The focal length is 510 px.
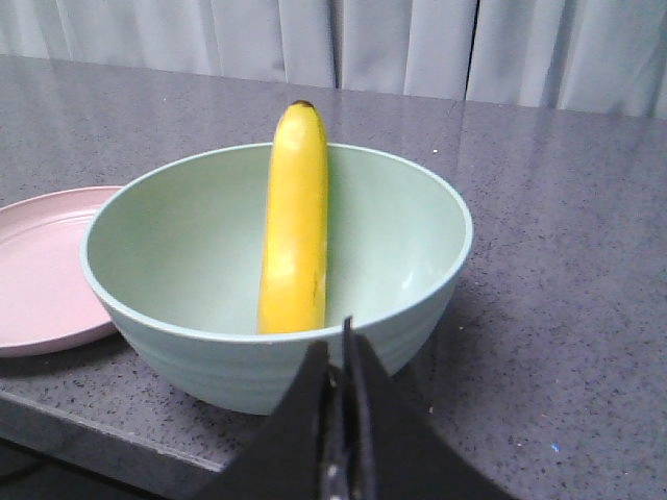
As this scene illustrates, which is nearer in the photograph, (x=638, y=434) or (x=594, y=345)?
(x=638, y=434)

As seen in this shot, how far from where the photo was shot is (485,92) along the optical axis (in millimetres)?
718

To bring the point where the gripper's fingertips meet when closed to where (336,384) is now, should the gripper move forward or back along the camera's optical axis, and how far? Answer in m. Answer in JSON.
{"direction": "back", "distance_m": 0.021}

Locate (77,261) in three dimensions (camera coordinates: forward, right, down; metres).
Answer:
(0.393, -0.192, 0.018)

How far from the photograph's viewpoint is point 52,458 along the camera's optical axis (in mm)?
304

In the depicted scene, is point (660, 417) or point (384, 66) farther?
point (384, 66)

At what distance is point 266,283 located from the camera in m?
0.292

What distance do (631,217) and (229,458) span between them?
0.394 m

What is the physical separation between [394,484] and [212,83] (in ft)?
2.590

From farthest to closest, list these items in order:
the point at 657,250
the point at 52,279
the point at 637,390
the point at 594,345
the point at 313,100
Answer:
1. the point at 313,100
2. the point at 657,250
3. the point at 52,279
4. the point at 594,345
5. the point at 637,390

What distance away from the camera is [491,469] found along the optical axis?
25.2cm

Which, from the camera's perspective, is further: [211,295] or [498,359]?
[211,295]

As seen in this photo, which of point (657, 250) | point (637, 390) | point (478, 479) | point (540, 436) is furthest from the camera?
point (657, 250)

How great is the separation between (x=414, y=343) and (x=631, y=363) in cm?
16.3

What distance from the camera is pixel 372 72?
2.480 ft

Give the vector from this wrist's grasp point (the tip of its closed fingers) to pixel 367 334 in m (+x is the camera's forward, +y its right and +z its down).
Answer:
(0.086, 0.012, 0.006)

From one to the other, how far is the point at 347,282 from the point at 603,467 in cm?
17.8

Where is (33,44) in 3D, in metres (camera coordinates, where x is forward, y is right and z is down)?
(0.913, -0.522, -0.342)

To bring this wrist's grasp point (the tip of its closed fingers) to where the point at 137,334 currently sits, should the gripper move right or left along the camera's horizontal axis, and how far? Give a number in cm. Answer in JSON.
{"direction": "left", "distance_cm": 8.2}

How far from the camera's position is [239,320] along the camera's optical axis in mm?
326

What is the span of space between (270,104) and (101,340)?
0.457 metres

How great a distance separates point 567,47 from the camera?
2.190ft

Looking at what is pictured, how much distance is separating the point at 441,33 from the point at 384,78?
3.97 inches

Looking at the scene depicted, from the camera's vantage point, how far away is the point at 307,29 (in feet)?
2.460

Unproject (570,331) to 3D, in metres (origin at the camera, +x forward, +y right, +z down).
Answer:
(0.333, 0.155, 0.060)

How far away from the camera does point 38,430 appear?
0.293 meters

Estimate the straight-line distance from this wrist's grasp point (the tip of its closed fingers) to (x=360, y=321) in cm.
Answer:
8.5
